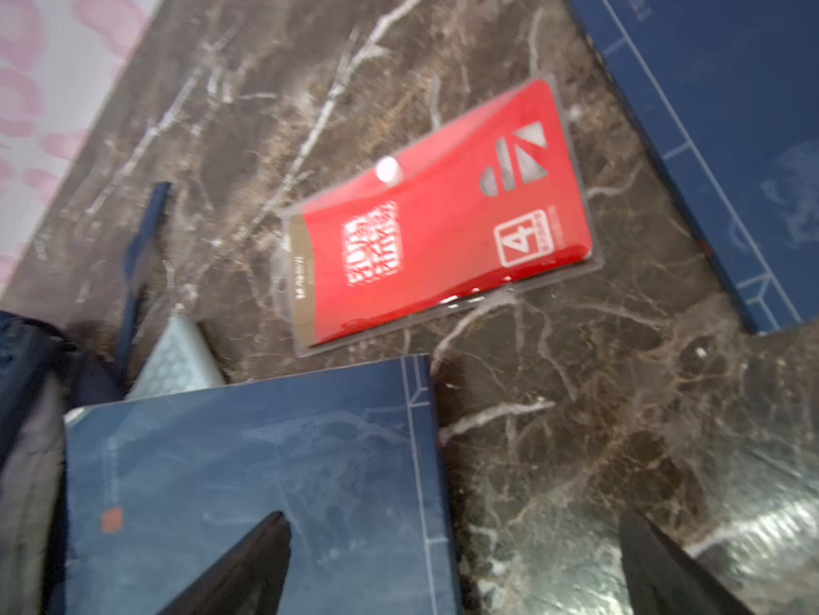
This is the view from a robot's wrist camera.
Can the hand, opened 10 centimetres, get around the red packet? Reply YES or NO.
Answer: YES
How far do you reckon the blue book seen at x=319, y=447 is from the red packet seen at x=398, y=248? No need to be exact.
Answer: roughly 9 centimetres
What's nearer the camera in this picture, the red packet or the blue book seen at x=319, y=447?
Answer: the blue book
